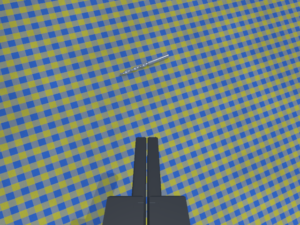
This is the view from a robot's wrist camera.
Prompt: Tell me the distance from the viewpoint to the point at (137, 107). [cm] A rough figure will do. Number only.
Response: 20

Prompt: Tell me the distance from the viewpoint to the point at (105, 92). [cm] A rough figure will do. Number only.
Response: 20

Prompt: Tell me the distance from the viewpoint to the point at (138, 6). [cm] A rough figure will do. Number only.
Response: 22

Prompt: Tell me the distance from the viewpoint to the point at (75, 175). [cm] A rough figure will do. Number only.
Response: 18

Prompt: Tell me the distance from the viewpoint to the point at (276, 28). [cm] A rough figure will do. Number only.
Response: 24

